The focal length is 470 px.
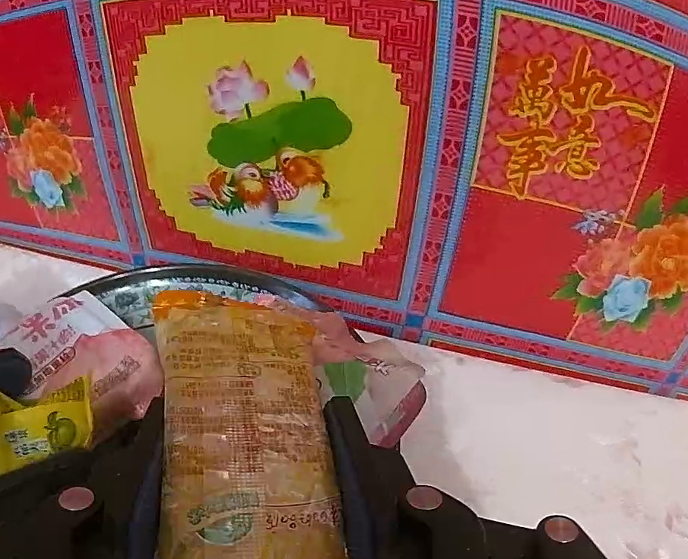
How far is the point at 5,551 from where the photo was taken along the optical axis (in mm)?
53

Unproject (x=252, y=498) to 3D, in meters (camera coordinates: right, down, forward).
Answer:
(-0.017, 0.044, 0.084)

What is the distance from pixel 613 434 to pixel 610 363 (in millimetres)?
38

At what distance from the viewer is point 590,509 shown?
149 millimetres

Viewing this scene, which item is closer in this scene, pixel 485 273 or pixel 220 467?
pixel 220 467

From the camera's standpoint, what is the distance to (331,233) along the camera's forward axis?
194mm

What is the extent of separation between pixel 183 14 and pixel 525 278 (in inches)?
6.63

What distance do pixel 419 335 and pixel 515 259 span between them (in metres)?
0.06

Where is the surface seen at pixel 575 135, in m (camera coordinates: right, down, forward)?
(0.082, -0.049, 0.144)

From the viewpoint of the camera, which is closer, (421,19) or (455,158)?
(421,19)

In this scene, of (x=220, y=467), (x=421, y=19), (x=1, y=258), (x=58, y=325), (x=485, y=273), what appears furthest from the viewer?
(x=1, y=258)

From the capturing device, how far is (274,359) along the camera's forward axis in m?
0.12

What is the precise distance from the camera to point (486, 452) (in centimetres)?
17.0

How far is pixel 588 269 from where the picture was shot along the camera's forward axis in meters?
0.17

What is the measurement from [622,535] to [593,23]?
180mm

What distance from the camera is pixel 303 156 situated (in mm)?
175

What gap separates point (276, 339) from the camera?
0.13 m

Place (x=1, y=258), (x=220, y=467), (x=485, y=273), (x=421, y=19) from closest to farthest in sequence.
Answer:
(x=220, y=467)
(x=421, y=19)
(x=485, y=273)
(x=1, y=258)

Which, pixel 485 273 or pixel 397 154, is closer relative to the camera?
pixel 397 154

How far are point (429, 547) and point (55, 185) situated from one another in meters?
0.24

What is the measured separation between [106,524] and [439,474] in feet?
0.41

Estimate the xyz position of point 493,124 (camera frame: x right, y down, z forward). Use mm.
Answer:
(53, -52, 149)

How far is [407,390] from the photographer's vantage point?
0.14 meters
